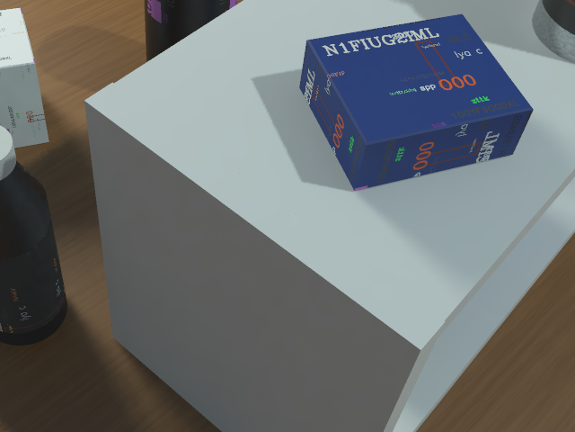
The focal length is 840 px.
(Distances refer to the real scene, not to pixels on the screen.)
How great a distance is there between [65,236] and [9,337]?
0.286ft

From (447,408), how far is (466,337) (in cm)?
4.7

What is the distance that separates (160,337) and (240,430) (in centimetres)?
6.9

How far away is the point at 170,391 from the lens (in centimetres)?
50.5

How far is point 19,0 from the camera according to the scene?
71.3 centimetres

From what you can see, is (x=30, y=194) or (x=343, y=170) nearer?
(x=343, y=170)

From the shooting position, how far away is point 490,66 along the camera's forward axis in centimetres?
36.2

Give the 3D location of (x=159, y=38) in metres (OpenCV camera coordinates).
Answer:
(-0.091, -0.126, 0.594)

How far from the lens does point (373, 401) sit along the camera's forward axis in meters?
0.35

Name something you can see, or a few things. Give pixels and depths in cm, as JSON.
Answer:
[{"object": "box", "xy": [411, 100], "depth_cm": 34.3}]

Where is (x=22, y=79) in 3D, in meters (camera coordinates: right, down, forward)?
(-0.179, -0.092, 0.564)

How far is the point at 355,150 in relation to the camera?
337 mm

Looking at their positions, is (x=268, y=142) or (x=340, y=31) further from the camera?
(x=340, y=31)

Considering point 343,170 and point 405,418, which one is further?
point 405,418

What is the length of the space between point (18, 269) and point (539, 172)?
10.85 inches

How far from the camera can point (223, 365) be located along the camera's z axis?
43.4cm

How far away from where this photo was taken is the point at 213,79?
382mm

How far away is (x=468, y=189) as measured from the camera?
0.36m
